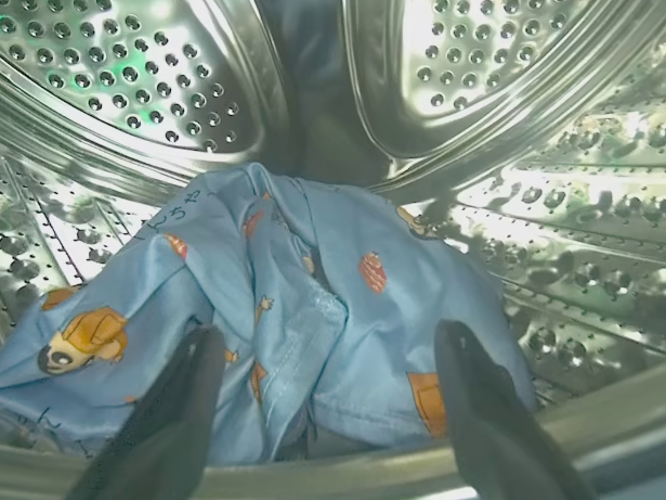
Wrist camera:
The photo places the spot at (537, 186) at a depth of 32.3 cm.
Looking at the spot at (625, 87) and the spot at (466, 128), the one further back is the spot at (466, 128).
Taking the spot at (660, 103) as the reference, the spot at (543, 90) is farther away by 4.9 cm.
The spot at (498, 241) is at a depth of 32.6 cm.
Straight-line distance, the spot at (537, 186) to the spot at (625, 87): 7.3 cm.
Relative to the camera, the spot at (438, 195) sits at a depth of 37.2 cm.
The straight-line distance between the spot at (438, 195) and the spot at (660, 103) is 14.5 cm.
